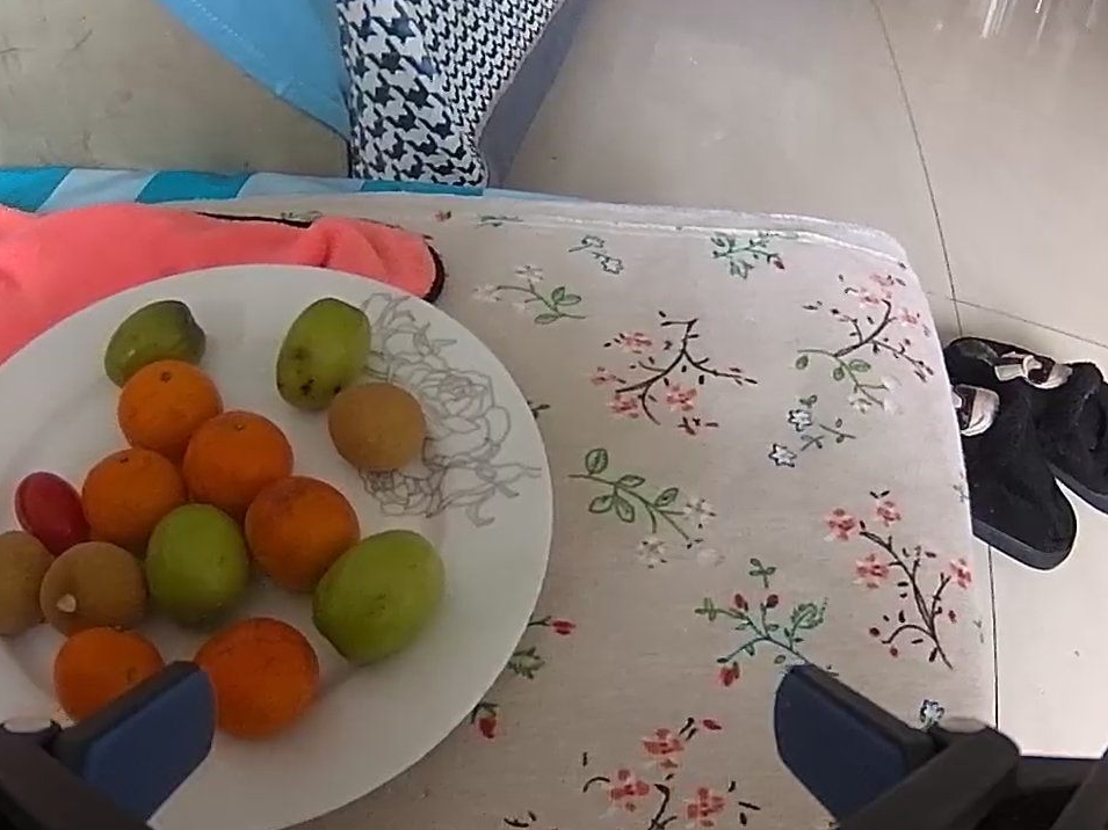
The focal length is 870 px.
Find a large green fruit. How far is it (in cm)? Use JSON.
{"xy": [198, 570], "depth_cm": 21.6}
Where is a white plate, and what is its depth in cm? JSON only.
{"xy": [476, 492], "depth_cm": 25.3}
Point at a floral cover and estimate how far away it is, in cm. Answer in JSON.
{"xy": [733, 383], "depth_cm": 29.9}
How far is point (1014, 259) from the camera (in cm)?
89.7
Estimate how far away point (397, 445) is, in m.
0.252
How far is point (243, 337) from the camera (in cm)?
29.3
